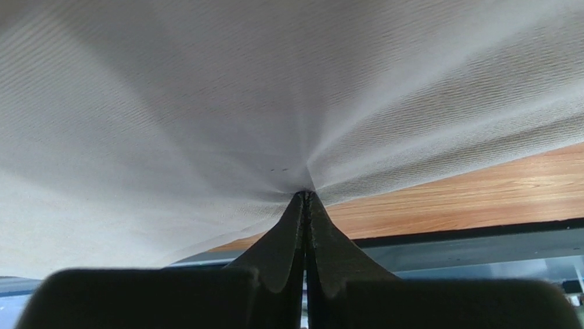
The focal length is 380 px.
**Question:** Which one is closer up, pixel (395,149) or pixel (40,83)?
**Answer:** Pixel (40,83).

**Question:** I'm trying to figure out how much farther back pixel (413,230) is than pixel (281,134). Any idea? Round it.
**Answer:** About 11 centimetres.

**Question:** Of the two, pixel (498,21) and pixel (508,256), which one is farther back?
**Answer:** Pixel (508,256).

